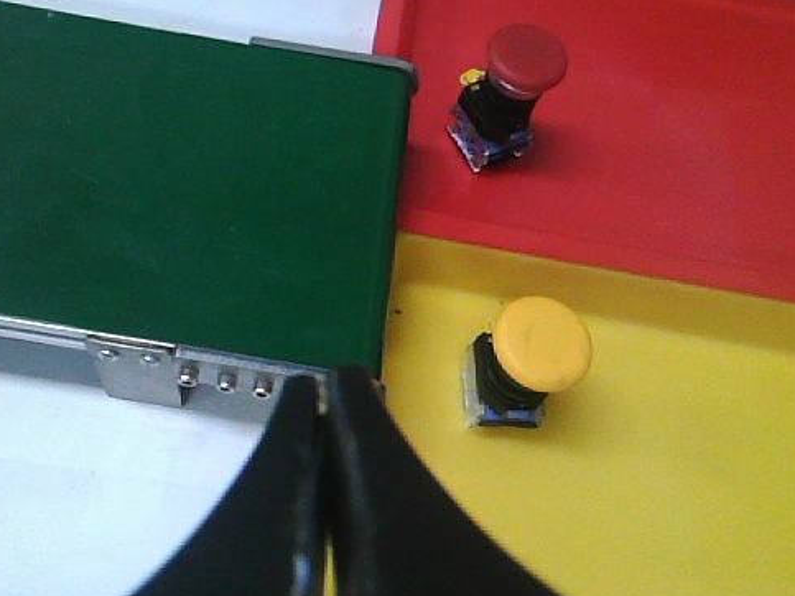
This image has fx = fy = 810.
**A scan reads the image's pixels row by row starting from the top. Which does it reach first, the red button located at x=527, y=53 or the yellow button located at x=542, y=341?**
the red button

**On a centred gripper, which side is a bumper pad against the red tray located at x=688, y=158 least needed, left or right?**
left

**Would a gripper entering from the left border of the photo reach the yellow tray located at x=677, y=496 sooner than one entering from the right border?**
no

